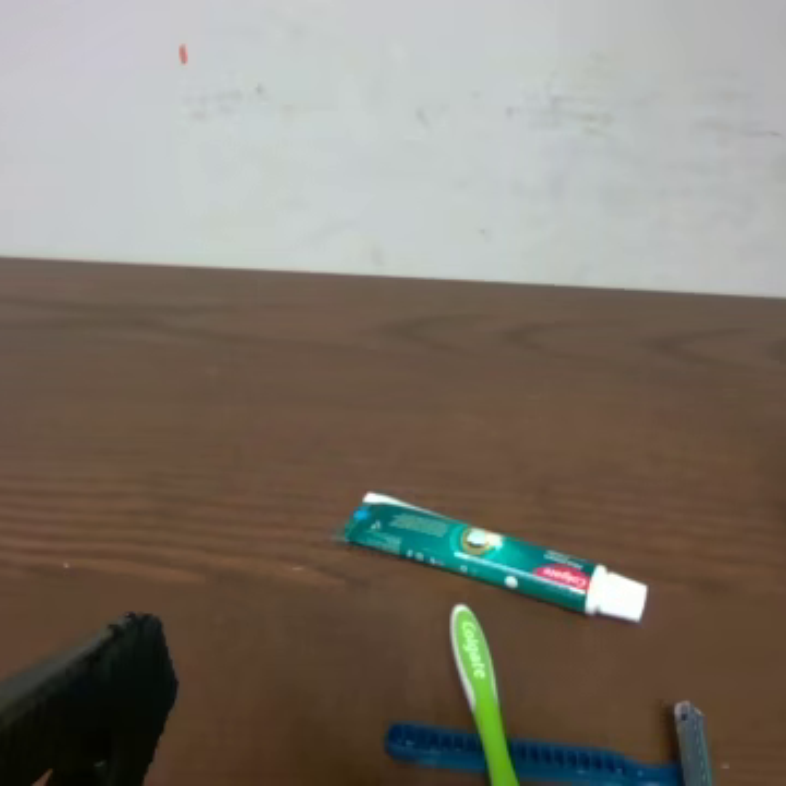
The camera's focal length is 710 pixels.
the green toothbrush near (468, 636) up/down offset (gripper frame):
down 14.6 centimeters
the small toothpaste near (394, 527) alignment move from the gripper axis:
left 4.5 centimeters / down 13.2 centimeters
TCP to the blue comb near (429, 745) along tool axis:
10.1 centimeters
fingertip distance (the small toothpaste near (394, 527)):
24.7 centimeters
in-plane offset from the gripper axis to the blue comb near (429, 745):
left 2.1 centimeters / down 15.1 centimeters
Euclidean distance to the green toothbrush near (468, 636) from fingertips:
20.8 centimeters
